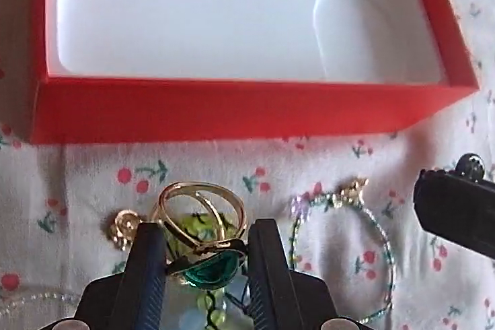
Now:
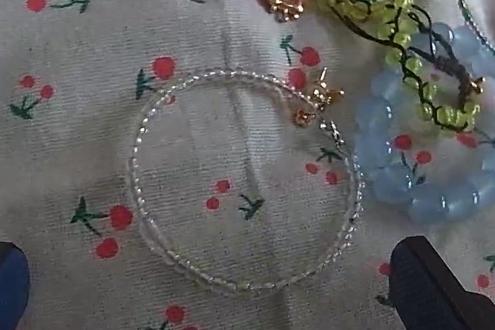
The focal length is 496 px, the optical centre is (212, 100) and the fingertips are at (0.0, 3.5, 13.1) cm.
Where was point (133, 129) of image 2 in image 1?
out of view
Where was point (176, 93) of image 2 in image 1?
[16, 306]
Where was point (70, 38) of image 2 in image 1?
out of view
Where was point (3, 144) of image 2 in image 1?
out of view
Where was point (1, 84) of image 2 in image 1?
out of view
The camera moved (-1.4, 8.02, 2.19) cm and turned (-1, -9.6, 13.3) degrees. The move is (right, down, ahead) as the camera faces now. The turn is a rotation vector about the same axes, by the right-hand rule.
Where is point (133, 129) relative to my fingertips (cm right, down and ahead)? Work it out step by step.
In image 1: out of view, so can't triangulate
Estimated depth ≈ 13.1 cm
Right of the camera = (x - centre x) × depth / focal length = (133 - 212) × 13.1 / 496 = -2.1 cm
Down from the camera = (y - centre y) × depth / focal length = (129 - 100) × 13.1 / 496 = 0.8 cm
Offset = (right, down, depth) - fingertips = (-2.1, 0.8, 13.1) - (0.0, 3.5, 13.1) = (-2.1, -2.7, 0.0) cm
Between the fingers? no
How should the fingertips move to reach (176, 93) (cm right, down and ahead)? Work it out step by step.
In image 1: (16, 306)
Lens distortion: too large to triangulate
Estimated depth ≈ 13.7 cm
Right of the camera = (x - centre x) × depth / focal length = (176 - 212) × 13.7 / 496 = -1.0 cm
Down from the camera = (y - centre y) × depth / focal length = (93 - 100) × 13.7 / 496 = -0.2 cm
Offset = (right, down, depth) - fingertips = (-1.0, -0.2, 13.7) - (0.0, 3.5, 13.1) = (-1.0, -3.7, 0.6) cm
Between the fingers? no
